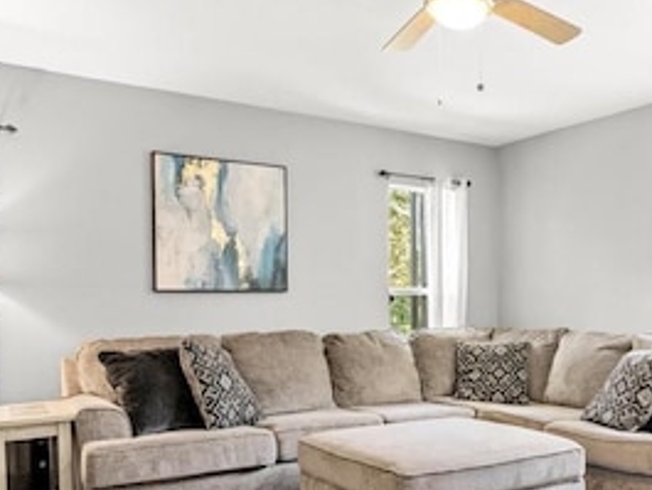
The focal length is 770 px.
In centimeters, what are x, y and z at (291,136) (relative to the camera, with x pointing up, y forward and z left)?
(69, 530, 19)

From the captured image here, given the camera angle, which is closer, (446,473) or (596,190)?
(446,473)

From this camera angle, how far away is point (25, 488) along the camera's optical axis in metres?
4.11

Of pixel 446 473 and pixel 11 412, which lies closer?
pixel 446 473

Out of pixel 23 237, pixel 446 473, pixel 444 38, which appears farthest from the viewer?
pixel 23 237

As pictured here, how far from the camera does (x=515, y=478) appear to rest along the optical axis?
9.67 ft

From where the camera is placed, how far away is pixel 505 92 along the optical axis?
4630 mm

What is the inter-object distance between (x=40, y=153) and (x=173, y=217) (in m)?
0.75

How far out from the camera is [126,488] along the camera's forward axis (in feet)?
11.7

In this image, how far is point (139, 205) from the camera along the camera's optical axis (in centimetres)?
481

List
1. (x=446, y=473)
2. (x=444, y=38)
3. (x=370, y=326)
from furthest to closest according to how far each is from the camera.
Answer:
(x=370, y=326), (x=444, y=38), (x=446, y=473)

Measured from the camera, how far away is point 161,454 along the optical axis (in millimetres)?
3599

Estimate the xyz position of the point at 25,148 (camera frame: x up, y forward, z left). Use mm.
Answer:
(485, 4575, 1545)

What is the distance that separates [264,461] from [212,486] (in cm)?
26

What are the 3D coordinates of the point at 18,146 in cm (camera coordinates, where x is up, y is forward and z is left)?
(50, 456, 158)

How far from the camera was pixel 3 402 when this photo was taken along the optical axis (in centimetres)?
438

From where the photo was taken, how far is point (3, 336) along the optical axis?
4.43 metres

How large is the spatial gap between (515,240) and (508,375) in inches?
59.4

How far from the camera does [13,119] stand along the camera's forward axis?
4.58 m

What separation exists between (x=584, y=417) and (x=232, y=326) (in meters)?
2.28

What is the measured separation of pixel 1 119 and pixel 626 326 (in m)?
3.82

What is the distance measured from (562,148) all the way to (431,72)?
1.63 m
